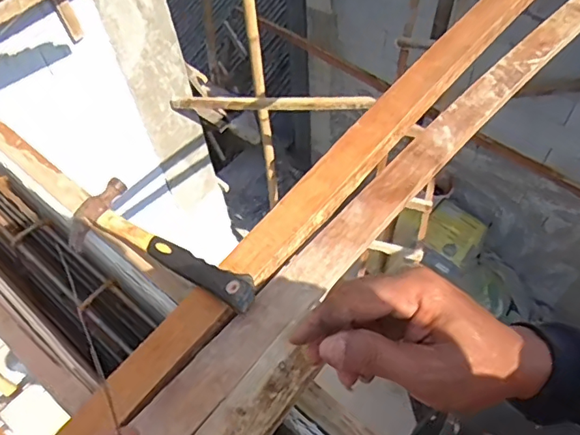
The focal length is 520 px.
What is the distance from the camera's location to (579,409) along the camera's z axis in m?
0.318

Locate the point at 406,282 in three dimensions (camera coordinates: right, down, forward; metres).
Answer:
(0.067, 0.038, 0.300)

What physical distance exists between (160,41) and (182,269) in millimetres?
1944

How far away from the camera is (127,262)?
0.735 m

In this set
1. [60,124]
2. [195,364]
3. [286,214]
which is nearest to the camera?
[195,364]

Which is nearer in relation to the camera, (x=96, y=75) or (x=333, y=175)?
(x=333, y=175)

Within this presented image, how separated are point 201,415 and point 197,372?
50 mm

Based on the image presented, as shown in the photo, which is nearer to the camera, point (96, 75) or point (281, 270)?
point (281, 270)

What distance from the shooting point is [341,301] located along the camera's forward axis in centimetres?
30.3

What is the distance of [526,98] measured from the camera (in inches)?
101.99

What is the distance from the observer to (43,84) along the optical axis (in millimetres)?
2077

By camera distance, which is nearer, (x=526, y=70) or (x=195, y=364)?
(x=195, y=364)

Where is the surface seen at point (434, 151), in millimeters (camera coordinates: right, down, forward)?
(218, -100, 783)

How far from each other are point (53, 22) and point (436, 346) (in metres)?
2.063

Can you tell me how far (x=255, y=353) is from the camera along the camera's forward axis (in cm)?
61.0

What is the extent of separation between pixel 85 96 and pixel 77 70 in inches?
4.92

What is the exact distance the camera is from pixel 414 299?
29.9 cm

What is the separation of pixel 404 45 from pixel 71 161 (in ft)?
5.129

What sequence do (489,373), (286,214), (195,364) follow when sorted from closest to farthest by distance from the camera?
(489,373), (195,364), (286,214)

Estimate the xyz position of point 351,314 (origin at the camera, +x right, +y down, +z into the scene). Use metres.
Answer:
(0.036, 0.056, 0.301)

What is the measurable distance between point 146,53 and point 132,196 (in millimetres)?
778

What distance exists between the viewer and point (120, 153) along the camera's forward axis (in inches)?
98.79

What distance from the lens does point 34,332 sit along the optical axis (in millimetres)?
689
